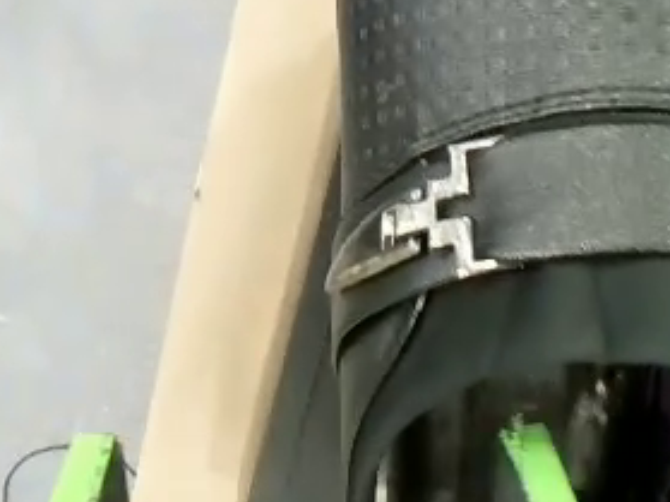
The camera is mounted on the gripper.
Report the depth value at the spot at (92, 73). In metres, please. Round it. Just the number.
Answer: 1.15
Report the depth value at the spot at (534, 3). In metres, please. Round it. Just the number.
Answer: 0.13
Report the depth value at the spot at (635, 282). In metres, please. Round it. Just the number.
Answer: 0.12
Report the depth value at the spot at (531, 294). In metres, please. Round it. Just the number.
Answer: 0.13
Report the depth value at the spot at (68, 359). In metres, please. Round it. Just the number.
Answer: 1.19
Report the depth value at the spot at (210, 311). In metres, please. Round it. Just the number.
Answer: 0.31
